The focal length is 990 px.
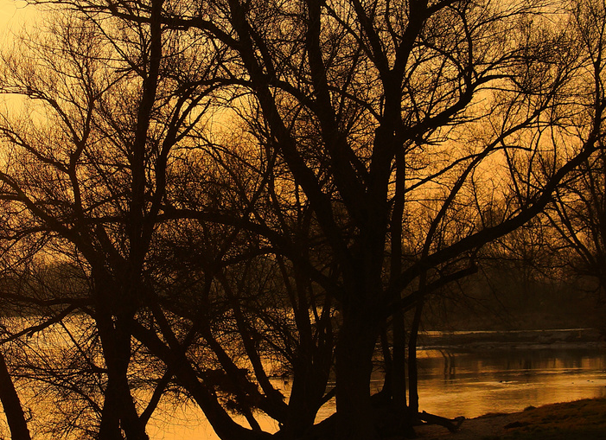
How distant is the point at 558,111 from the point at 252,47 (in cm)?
639

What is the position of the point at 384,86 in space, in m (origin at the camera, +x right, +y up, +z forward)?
(1.65, 2.75, 20.62)

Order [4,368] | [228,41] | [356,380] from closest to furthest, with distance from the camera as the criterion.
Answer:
[4,368]
[228,41]
[356,380]

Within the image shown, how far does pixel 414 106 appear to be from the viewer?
70.1 ft

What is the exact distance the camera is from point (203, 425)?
34.3 metres

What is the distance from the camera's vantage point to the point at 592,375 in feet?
160

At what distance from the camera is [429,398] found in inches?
1537

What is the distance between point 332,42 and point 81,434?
32.2ft

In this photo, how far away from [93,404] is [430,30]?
10449mm

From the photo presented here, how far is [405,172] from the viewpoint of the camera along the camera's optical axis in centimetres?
2326

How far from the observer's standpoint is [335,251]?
2032 centimetres

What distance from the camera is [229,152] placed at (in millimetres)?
19668

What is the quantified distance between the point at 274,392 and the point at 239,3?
1053 cm

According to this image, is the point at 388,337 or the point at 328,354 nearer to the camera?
the point at 328,354

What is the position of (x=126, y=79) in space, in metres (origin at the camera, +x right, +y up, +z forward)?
(-3.15, 2.53, 17.54)

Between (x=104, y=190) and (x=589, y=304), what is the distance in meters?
62.6

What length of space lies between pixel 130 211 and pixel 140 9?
13.2 ft

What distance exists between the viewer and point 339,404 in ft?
75.9

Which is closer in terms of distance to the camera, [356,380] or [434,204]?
[356,380]

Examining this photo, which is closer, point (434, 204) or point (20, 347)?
point (20, 347)

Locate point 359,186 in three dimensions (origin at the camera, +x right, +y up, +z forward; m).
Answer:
(1.13, 0.70, 20.74)

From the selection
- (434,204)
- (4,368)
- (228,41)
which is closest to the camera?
(4,368)

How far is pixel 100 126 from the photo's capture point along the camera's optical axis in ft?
55.8
